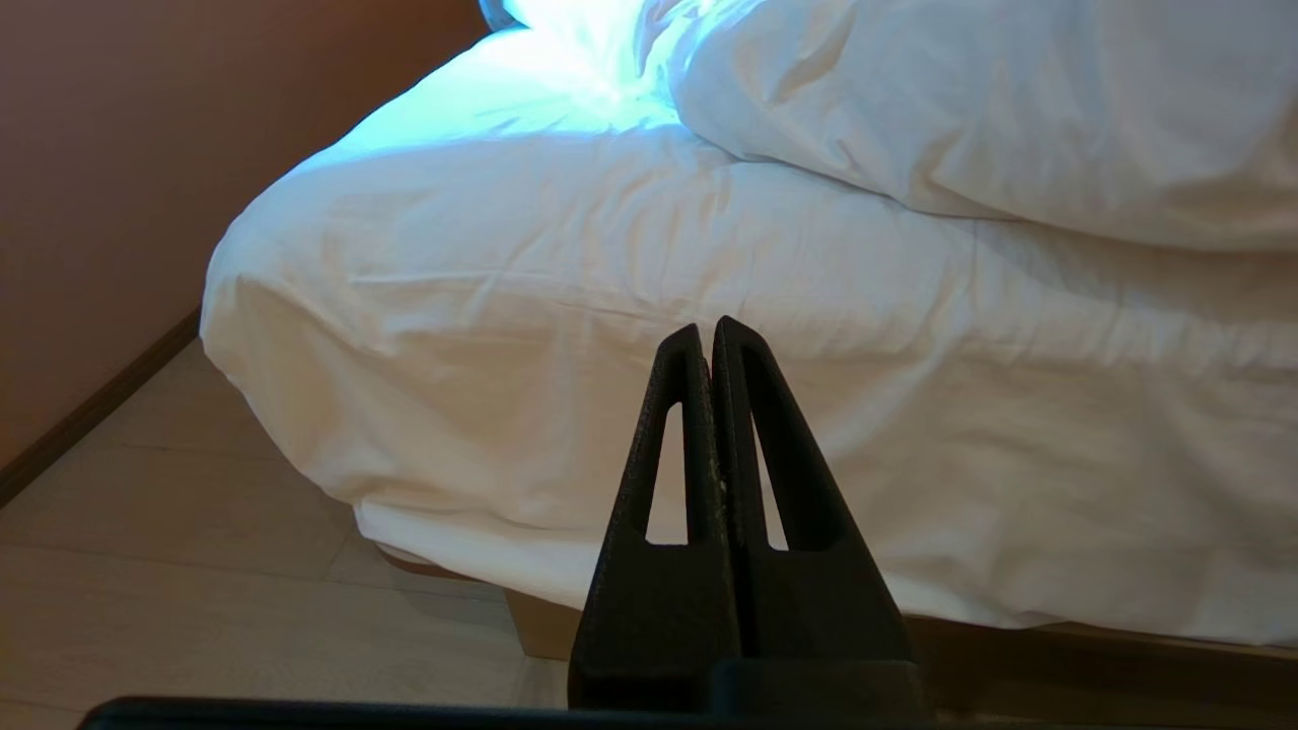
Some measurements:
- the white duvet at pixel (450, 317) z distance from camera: 0.446 m
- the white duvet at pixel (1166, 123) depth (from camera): 0.325 m
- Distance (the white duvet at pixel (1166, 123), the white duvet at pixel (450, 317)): 0.415 m
